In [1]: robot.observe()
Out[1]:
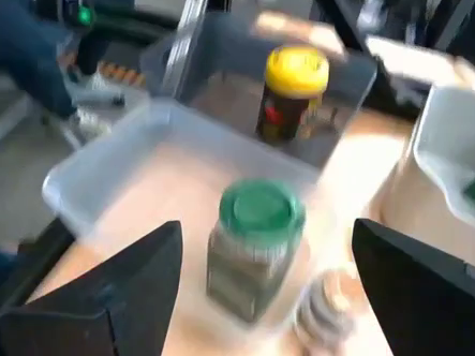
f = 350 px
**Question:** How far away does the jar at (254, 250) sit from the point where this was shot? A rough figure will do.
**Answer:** about 174 mm

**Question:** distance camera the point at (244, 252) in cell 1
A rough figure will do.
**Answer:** about 177 mm

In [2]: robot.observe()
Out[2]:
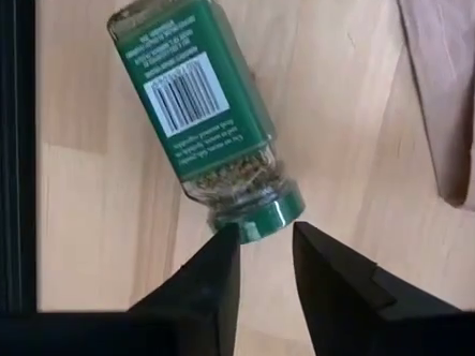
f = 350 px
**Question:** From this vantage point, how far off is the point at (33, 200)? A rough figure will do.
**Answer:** about 218 mm

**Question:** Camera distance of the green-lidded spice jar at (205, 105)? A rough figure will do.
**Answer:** about 134 mm

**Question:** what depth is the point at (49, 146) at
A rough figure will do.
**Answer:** about 206 mm

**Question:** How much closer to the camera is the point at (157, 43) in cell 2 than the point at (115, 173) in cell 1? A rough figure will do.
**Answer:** 169 mm

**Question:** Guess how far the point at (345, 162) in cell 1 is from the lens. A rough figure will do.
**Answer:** about 372 mm

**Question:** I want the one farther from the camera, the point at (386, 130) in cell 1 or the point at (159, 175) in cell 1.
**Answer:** the point at (386, 130) in cell 1

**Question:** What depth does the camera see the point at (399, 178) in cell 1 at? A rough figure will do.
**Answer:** about 292 mm

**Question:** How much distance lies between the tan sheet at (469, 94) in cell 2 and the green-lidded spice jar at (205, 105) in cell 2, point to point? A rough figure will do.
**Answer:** about 114 mm

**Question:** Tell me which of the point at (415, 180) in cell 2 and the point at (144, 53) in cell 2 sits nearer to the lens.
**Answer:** the point at (144, 53) in cell 2

